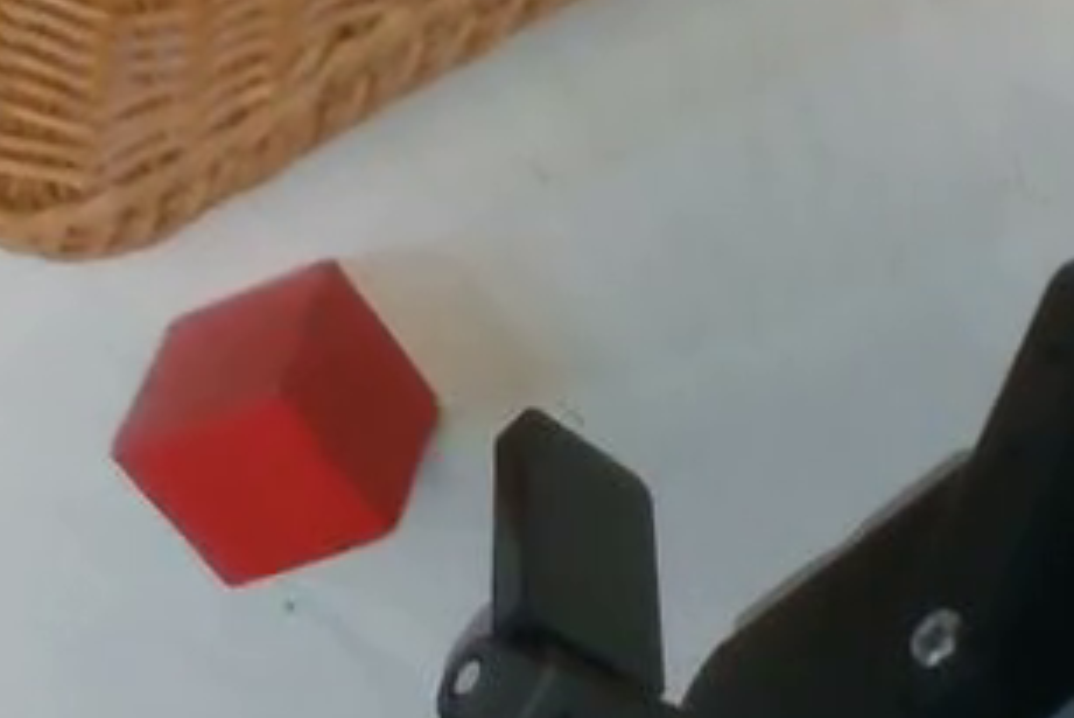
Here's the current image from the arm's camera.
Q: If I poke the red cube @ [278, 429] on its right side, will it slide toward the centre of the photo?
A: no
Q: Suppose someone pokes the red cube @ [278, 429] so it slides left in the picture; does it go away from the centre or toward the centre of the frame?
A: away from the centre
